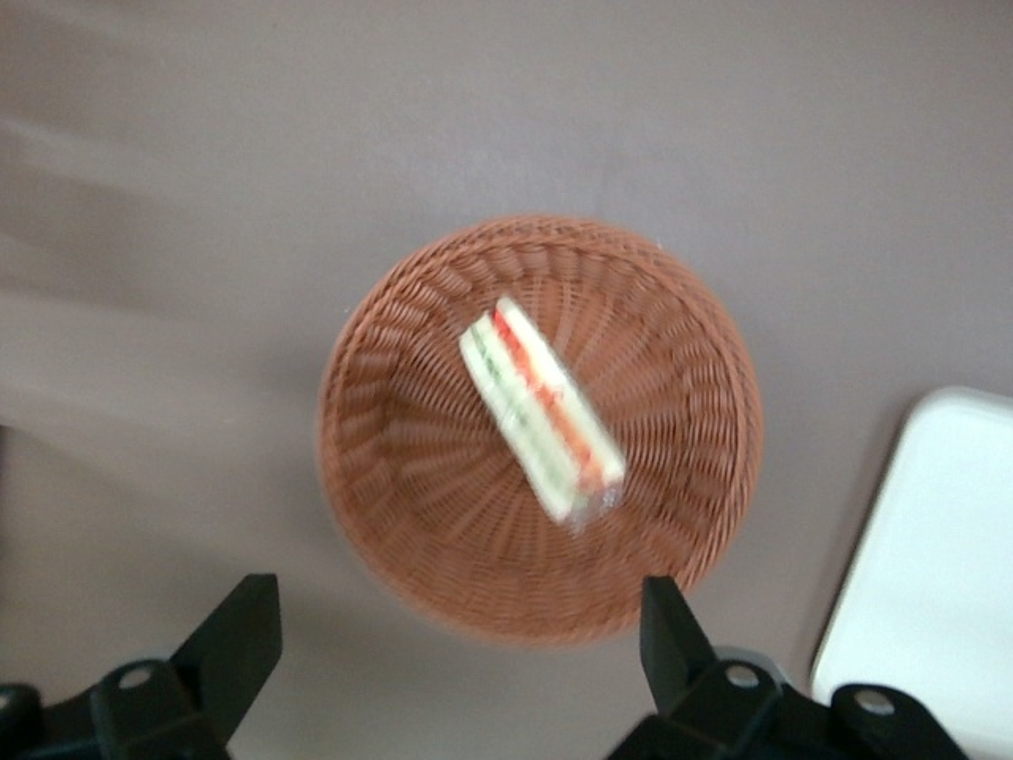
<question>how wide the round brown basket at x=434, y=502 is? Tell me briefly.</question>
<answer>Looks like 0.288 m.</answer>
